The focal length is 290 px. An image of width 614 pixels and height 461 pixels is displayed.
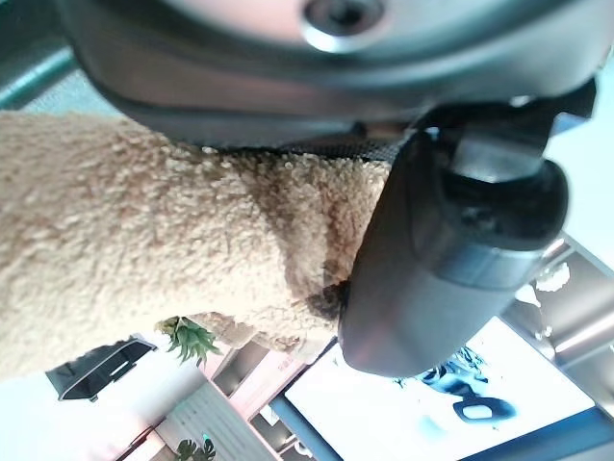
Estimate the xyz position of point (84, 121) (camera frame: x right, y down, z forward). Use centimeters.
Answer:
(-5.9, -2.9, 8.1)

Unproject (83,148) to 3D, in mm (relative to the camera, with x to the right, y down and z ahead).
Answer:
(-56, -20, 76)

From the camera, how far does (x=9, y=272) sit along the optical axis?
0.07 meters

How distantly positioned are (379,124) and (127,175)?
0.06 m

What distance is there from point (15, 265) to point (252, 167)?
57 millimetres

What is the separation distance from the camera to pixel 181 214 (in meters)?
0.07

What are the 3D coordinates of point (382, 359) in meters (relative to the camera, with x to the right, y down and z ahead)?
(0.020, 0.034, 0.075)

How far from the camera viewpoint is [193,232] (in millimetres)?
75

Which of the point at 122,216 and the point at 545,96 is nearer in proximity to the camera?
the point at 545,96

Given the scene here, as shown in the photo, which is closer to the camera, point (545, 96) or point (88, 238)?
point (545, 96)

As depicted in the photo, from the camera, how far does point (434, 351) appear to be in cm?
6.8

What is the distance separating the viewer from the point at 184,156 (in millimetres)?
75

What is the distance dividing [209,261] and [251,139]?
32 mm

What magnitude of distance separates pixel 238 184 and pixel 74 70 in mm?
325

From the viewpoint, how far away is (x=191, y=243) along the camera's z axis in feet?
0.25

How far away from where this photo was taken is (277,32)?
45 mm

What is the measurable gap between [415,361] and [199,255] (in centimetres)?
6.1

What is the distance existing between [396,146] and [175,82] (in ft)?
0.15

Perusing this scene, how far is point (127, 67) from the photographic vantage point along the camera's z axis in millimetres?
50

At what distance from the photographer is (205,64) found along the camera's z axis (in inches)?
1.94
